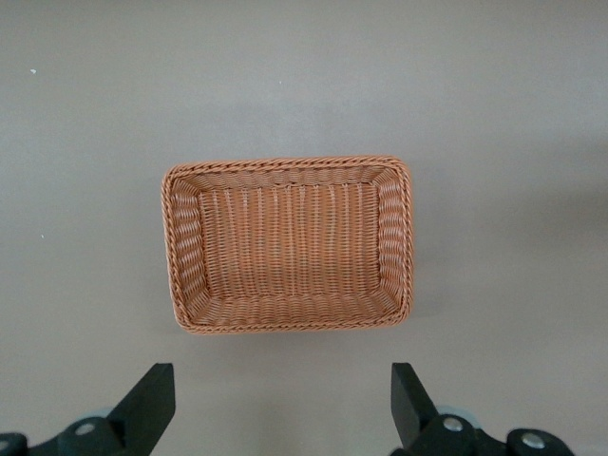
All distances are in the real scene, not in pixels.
The vector from the point at <275, 60> to the point at <553, 65> has a length of 41 centimetres.
Looking through the camera, the point at <194, 29> is about 53 centimetres away.
The point at <553, 65> has a depth from the camera of 54 centimetres.
